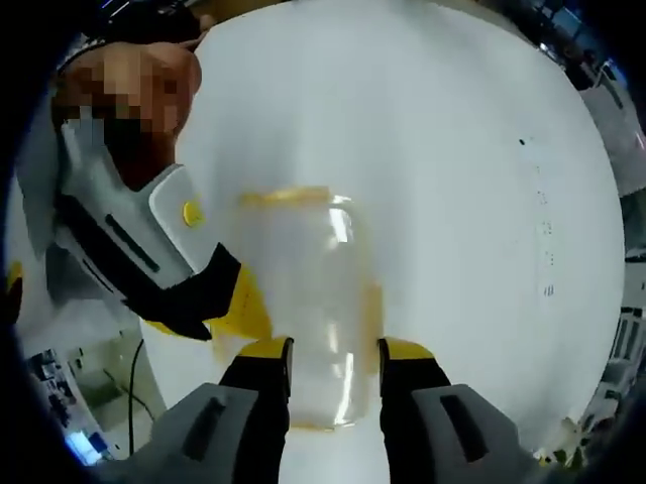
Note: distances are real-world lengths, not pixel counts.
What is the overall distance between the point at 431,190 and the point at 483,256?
0.298ft

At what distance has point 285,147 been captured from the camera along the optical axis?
209 millimetres

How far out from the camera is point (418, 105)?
0.200 meters

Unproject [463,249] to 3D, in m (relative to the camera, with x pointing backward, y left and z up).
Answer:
(-0.186, -0.134, -0.004)

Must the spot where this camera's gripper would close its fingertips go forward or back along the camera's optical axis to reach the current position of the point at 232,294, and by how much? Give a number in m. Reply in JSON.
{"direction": "back", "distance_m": 0.046}

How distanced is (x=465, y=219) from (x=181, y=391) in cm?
43.6

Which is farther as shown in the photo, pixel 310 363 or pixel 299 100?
pixel 299 100

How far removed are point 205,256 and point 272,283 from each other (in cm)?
13.6

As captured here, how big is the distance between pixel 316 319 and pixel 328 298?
0.90 inches

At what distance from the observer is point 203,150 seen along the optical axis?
0.220 meters

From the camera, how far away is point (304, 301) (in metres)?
0.193

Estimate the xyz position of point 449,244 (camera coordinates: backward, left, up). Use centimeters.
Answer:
(-18.8, -11.7, 0.1)

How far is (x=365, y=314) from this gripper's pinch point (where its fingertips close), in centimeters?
6.5

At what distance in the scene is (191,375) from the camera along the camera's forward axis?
0.198 m

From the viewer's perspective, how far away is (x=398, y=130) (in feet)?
0.655

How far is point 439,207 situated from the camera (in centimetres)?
19.1

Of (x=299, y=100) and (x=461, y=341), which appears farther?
(x=299, y=100)

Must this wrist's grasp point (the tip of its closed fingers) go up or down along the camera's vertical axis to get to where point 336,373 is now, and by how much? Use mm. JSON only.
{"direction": "down", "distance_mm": 73}

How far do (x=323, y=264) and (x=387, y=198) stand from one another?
0.285 feet

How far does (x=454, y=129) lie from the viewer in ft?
0.638

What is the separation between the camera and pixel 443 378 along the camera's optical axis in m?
0.066

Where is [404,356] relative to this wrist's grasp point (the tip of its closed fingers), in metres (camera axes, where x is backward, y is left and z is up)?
(0.042, -0.022, 0.004)

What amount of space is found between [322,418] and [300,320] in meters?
0.127

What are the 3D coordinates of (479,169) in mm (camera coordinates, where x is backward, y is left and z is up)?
(-189, -169, 86)
